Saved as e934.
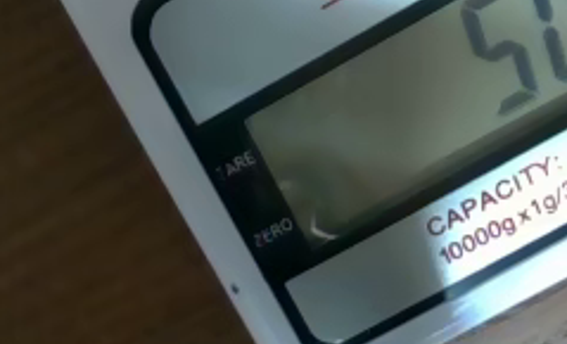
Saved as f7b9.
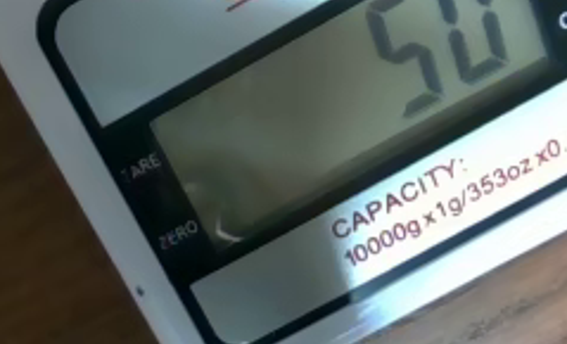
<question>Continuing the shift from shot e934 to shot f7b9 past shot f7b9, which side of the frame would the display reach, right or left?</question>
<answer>left</answer>
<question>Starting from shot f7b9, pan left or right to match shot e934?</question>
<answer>left</answer>
